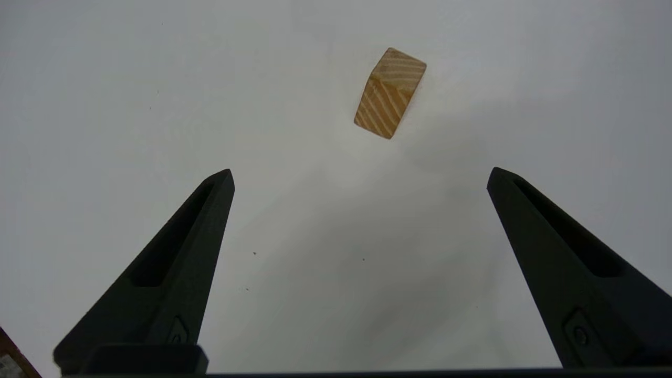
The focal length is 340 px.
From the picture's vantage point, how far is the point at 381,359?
0.710 feet

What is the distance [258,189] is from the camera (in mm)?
215

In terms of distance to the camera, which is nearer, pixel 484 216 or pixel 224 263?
pixel 484 216

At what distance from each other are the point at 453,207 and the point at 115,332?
17.7 centimetres

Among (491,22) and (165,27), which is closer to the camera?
(491,22)

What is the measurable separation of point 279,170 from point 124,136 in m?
0.108

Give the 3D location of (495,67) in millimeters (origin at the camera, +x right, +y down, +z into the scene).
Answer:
(87, -71, 191)

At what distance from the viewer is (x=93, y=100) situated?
223mm

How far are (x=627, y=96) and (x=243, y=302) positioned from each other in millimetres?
258

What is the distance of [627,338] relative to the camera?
0.064 meters

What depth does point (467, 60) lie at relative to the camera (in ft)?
0.631

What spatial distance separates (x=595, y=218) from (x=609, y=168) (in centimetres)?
2.9

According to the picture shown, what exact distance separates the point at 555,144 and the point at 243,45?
7.61 inches

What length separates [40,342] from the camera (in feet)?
0.811

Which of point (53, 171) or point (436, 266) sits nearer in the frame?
point (436, 266)

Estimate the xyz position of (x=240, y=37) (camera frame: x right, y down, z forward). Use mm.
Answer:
(-62, -96, 207)

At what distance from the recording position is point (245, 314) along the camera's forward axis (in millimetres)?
225

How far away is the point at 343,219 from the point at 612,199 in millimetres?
155

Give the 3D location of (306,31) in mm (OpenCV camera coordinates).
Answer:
(-21, -97, 202)

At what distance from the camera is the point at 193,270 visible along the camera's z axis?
0.085m

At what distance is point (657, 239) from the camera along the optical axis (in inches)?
7.45
